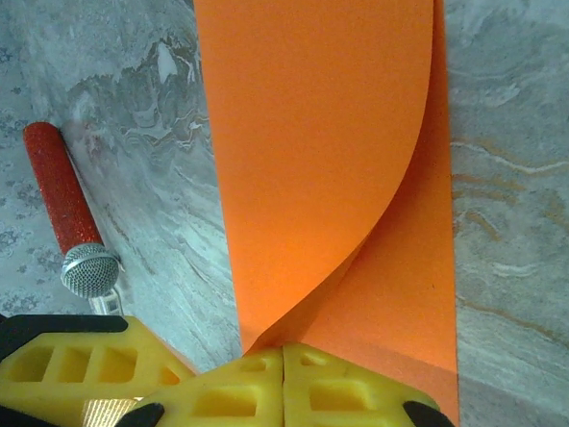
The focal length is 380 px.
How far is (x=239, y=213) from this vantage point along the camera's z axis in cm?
16.1

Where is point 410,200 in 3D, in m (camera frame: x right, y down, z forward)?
(0.031, -0.003, 0.093)

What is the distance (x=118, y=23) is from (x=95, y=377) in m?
0.200

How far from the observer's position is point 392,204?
0.320 feet

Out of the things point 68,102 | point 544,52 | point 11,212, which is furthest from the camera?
point 11,212

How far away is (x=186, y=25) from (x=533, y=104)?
0.455ft

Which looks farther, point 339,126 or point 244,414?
point 339,126

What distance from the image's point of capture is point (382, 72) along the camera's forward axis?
91mm

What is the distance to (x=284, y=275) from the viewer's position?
0.145 meters

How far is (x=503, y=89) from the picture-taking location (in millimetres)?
73

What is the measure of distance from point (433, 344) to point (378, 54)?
75 millimetres

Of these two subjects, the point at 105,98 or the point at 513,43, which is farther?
the point at 105,98

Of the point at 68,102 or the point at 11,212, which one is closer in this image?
the point at 68,102

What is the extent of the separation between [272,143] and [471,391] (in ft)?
0.309

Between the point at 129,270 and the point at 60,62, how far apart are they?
214 mm

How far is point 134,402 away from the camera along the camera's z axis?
0.101m

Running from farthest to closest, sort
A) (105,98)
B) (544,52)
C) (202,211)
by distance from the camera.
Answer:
(105,98)
(202,211)
(544,52)

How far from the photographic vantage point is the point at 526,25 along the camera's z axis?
68mm

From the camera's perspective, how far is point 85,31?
27.3cm

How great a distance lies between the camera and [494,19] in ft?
0.234

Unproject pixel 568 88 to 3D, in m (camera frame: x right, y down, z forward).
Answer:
(0.049, -0.021, 0.065)

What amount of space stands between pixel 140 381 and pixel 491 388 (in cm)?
9.1

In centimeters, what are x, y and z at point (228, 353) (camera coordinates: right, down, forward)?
(-3.2, 8.0, 21.2)
